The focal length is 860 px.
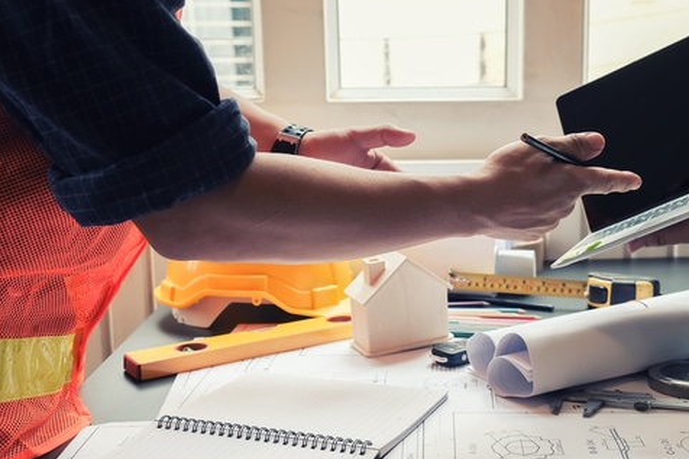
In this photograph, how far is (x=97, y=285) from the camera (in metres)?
0.92

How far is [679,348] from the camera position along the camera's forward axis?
0.98 m

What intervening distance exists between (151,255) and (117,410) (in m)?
0.81

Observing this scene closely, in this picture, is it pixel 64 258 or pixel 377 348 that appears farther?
pixel 377 348

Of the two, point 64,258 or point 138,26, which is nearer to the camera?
point 138,26

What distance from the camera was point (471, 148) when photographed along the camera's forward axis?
1.82 meters

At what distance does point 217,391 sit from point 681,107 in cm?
64

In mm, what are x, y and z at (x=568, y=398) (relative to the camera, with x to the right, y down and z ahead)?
(241, 183, 910)

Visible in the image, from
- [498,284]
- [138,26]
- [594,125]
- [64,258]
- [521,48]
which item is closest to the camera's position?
[138,26]

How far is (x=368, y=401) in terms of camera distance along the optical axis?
36.0 inches

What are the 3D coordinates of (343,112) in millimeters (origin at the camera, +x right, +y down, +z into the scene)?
(0, -246, 1819)

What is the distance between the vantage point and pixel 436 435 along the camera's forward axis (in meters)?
0.83

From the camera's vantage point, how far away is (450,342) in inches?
43.5

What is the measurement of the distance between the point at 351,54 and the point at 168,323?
840mm

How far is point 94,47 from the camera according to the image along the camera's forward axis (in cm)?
68

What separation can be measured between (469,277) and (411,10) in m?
0.75

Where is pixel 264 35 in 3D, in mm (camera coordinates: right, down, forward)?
(-165, -404, 1826)

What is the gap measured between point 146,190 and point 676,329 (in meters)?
0.63

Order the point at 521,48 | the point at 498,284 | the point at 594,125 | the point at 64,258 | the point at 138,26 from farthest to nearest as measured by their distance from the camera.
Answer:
the point at 521,48 → the point at 498,284 → the point at 594,125 → the point at 64,258 → the point at 138,26

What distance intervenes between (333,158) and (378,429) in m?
0.47

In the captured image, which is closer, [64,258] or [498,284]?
[64,258]

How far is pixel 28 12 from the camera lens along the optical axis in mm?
670

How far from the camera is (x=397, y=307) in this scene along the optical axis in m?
1.10
